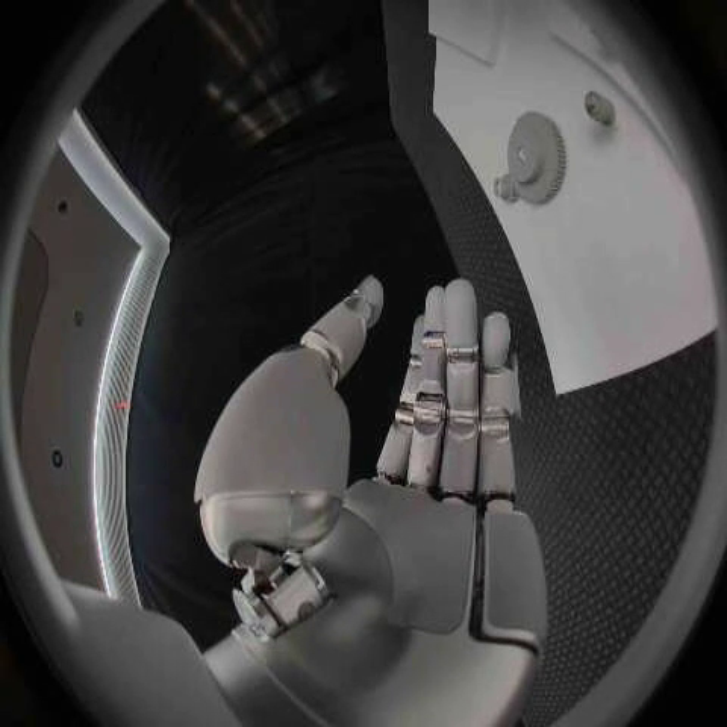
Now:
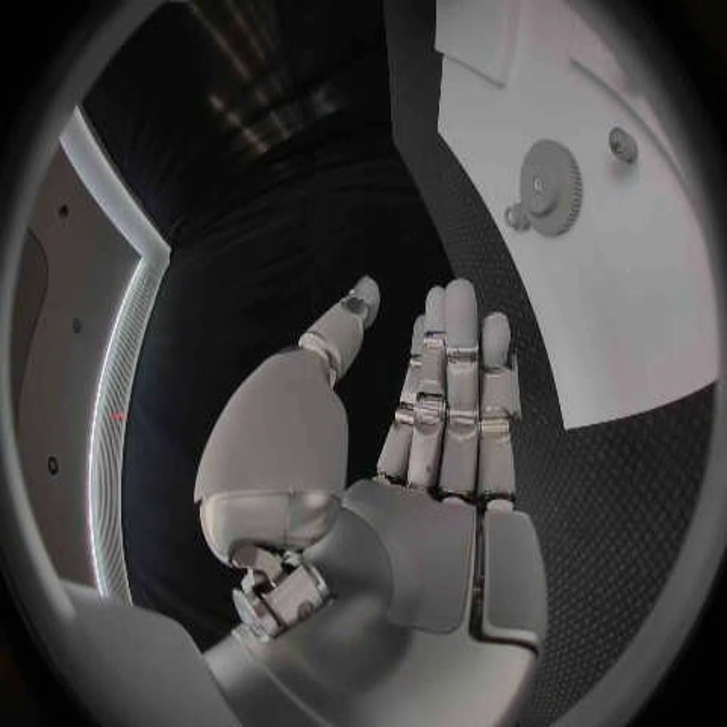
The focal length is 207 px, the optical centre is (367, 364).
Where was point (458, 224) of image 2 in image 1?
[453, 202]
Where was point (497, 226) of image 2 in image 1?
[488, 199]
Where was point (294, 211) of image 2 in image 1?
[293, 196]
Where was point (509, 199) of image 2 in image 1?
[498, 171]
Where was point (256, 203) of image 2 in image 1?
[255, 189]
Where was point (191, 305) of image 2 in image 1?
[192, 292]
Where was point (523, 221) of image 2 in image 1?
[511, 192]
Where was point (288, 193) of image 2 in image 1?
[287, 178]
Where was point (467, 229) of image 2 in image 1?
[461, 206]
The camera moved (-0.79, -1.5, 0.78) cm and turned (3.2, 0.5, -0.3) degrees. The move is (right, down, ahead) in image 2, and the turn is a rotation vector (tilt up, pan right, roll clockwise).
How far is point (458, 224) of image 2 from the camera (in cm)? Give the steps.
Same point in image 1: (453, 202)
Lens distortion: too large to triangulate
Estimated depth ≈ 29.2 cm
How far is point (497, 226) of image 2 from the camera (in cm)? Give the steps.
Same point in image 1: (488, 199)
Lens distortion: too large to triangulate
Estimated depth ≈ 19.0 cm
